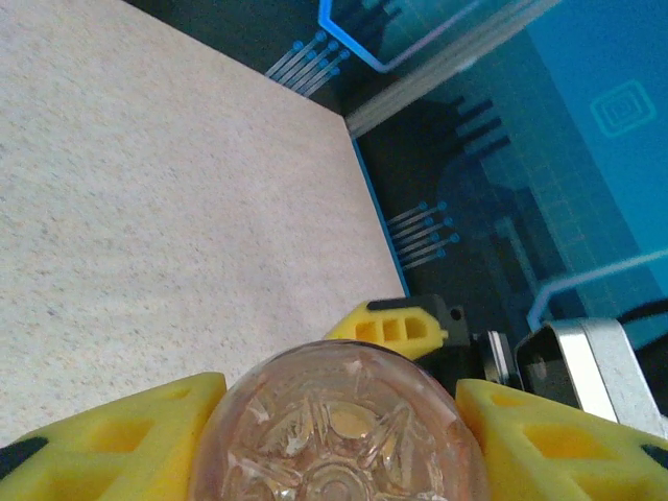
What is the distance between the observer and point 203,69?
2.012 feet

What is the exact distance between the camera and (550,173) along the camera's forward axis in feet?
2.410

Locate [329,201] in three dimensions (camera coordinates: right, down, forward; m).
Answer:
(-0.008, -0.089, 0.755)

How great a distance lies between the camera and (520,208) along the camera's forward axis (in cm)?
76.4

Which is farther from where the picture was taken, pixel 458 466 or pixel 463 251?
pixel 463 251

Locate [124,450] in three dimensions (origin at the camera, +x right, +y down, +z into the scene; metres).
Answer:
(-0.037, 0.035, 0.070)

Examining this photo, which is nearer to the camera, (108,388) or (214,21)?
(108,388)

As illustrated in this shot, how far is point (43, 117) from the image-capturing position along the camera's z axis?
1.282 ft

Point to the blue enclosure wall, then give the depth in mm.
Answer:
[501,157], 787 mm

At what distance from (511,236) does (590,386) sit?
0.698m

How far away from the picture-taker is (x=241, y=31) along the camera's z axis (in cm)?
64.3

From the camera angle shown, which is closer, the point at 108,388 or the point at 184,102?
the point at 108,388

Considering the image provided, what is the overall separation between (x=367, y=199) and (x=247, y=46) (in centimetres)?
38.3

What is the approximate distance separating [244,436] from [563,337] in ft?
0.357

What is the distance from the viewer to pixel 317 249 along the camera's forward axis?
26.13 inches

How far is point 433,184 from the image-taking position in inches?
34.19

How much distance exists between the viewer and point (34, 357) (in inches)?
12.23

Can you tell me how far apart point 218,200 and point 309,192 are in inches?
8.40
